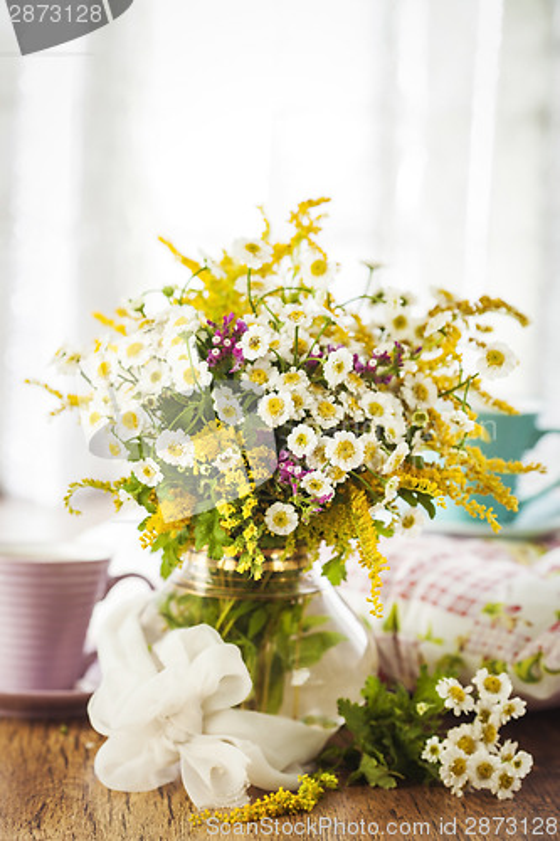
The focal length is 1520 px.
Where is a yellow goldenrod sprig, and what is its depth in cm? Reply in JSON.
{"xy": [274, 803], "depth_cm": 83.3}
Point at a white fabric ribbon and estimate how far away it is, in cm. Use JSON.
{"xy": [187, 715], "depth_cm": 85.4}
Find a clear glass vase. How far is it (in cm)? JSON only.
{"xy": [278, 631], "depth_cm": 87.0}
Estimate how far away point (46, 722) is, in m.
0.962
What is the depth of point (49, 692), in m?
0.948
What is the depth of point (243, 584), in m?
0.871
